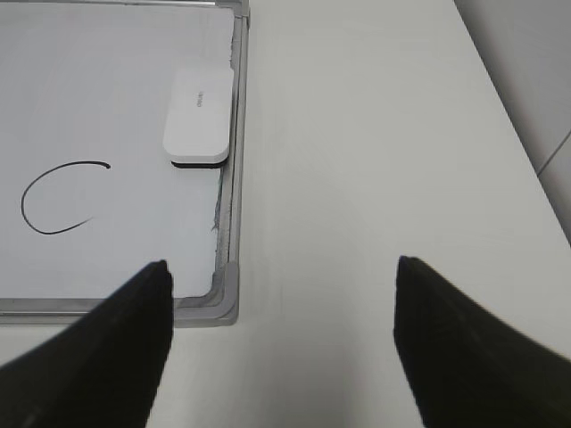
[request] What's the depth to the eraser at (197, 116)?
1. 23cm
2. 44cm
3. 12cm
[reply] 2
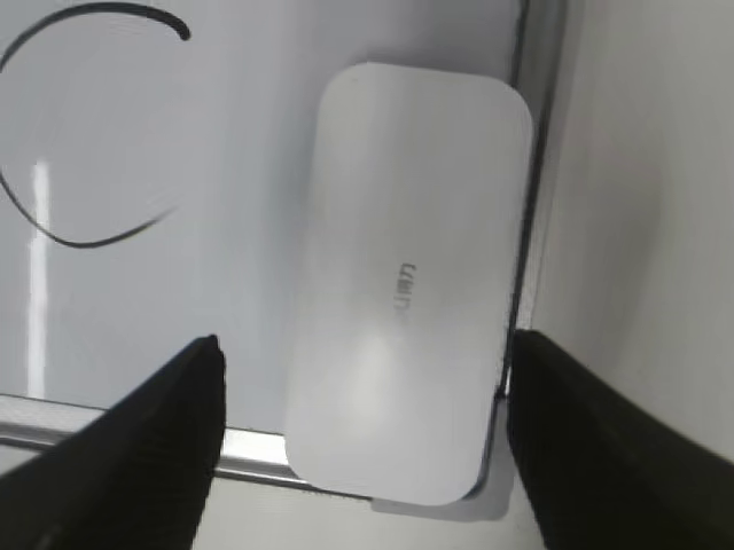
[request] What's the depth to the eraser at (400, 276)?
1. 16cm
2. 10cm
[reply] 1
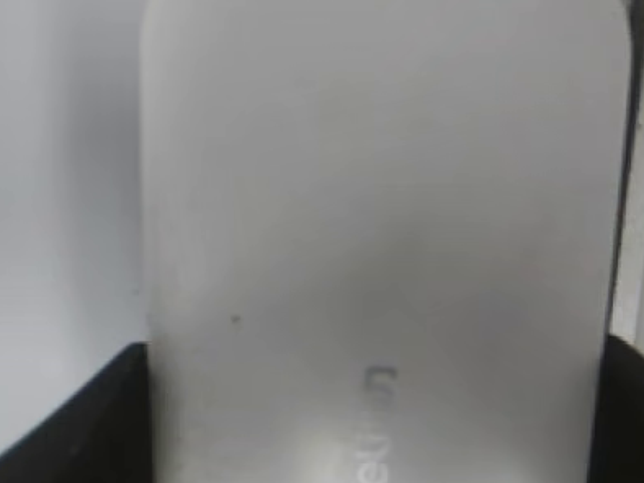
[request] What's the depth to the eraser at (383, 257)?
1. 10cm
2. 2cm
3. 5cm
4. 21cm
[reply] 1
